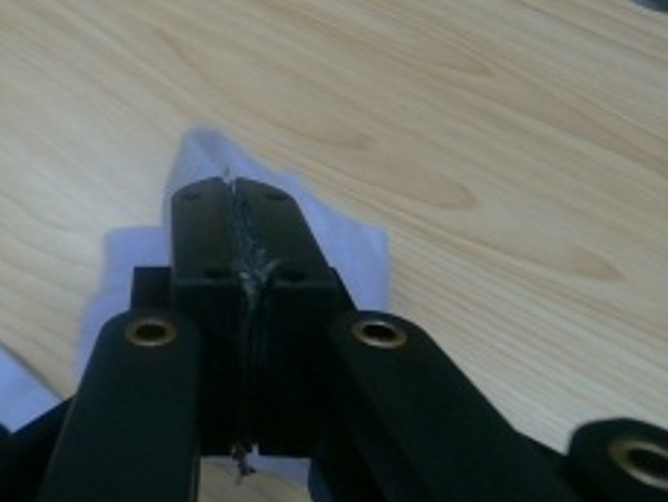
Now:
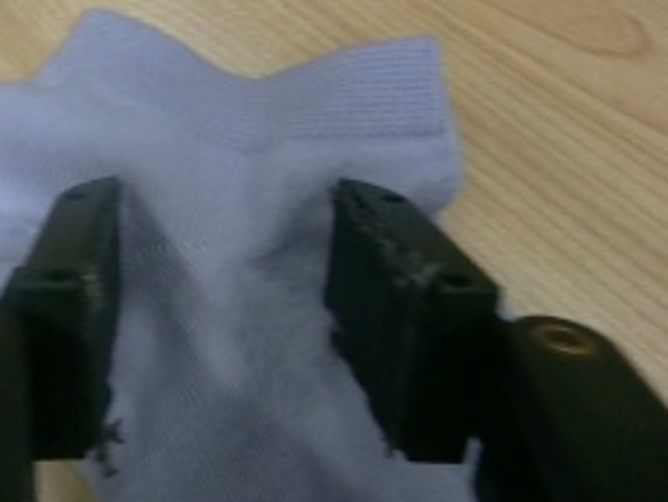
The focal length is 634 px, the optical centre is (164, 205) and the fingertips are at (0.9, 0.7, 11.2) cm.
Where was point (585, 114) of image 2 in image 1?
[445, 242]
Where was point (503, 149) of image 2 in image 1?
[404, 268]
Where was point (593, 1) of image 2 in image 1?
[437, 177]
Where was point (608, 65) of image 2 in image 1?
[452, 213]
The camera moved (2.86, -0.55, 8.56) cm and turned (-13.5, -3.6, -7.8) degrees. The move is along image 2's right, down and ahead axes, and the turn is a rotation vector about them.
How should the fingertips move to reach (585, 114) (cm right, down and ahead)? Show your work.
Same point in image 1: (445, 242)
Lens distortion: small
With the camera's turn undone = (445, 242) rotated by (13.5, 3.6, 7.8) degrees = (499, 133)
Shift in x = 499 - 585 = -86 px
Pixels from centre = 499 - 164 = 335 px
Depth = (focal length × move right - pixels from centre × move ahead) / shift = (634 × 2.86 - 335 × 8.56) / (-86) = (1813.24 - 2867.6) / (-86) = -1054.36 / (-86) = 12.3 cm
Right of the camera = (x - centre x) × depth / focal length = (585 - 164) × 12.3 / 634 = 8.2 cm
Down from the camera = (y - centre y) × depth / focal length = (114 - 205) × 12.3 / 634 = -1.8 cm
From the fingertips = (right, down, depth) - fingertips = (8.2, -1.8, 12.3) - (0.9, 0.7, 11.2) = (7.3, -2.5, 1.1) cm
Would closing now pinch that exact spot? no
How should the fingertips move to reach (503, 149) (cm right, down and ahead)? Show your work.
Same point in image 1: (404, 268)
Lens distortion: small
With the camera's turn undone = (404, 268) rotated by (13.5, 3.6, 7.8) degrees = (449, 154)
Shift in x = 449 - 503 = -54 px
Pixels from centre = 449 - 164 = 285 px
Depth = (focal length × move right - pixels from centre × move ahead) / shift = (634 × 2.86 - 285 × 8.56) / (-54) = (1813.24 - 2439.6) / (-54) = -626.36 / (-54) = 11.6 cm
Right of the camera = (x - centre x) × depth / focal length = (503 - 164) × 11.6 / 634 = 6.2 cm
Down from the camera = (y - centre y) × depth / focal length = (149 - 205) × 11.6 / 634 = -1.0 cm
From the fingertips = (right, down, depth) - fingertips = (6.2, -1.0, 11.6) - (0.9, 0.7, 11.2) = (5.3, -1.7, 0.4) cm
Would closing now pinch that exact spot? no
